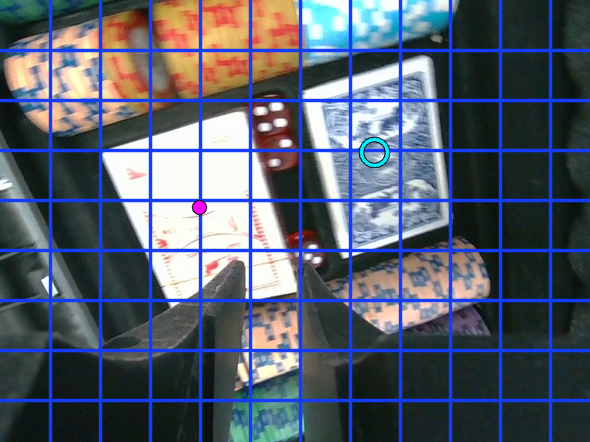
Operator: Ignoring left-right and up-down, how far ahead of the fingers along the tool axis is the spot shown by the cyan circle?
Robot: In the pointing direction, the distance still to close between the jaws and the spot shown by the cyan circle is 0.074 m.
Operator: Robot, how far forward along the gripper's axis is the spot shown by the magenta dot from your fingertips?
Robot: Only counting the approach direction, the spot shown by the magenta dot is forward of the fingertip plane by 0.044 m.
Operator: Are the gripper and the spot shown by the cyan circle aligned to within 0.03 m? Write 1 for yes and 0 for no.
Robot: 0
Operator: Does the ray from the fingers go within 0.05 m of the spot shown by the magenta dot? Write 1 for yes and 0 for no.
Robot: 1
